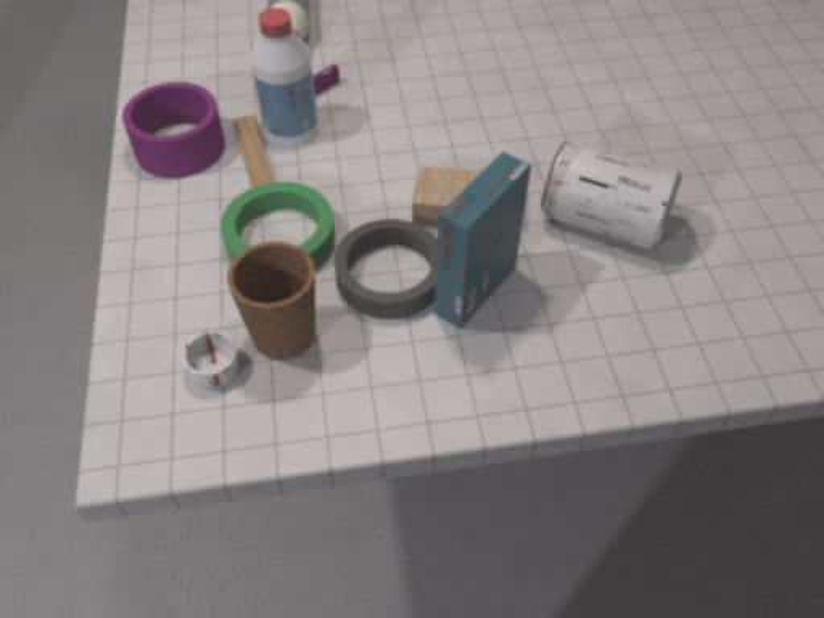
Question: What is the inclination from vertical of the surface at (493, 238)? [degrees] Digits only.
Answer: 0

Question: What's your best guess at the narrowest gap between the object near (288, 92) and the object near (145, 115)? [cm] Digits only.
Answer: 4.0

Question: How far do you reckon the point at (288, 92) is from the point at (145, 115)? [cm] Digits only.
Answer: 16.0

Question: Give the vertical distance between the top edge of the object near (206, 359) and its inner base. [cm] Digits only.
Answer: 1.9

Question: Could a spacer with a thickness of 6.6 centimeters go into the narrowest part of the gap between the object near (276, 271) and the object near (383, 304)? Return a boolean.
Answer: false

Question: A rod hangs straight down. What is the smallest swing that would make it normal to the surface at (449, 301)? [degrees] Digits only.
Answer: 90

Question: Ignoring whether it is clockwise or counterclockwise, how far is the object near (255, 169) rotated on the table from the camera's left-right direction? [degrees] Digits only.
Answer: 72

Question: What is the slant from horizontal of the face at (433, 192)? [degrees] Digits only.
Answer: 0

